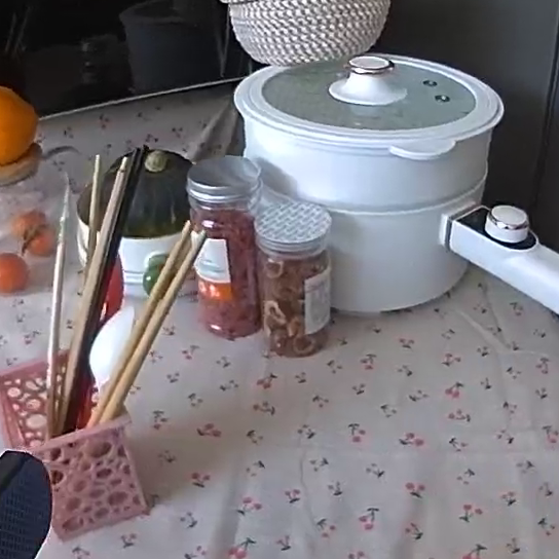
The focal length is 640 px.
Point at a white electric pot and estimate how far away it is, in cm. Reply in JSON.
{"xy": [384, 142], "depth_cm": 44.9}
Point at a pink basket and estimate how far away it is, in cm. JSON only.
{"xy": [94, 485], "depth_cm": 35.9}
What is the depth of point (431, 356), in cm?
52.7
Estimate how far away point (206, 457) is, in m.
0.436
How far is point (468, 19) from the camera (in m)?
0.731
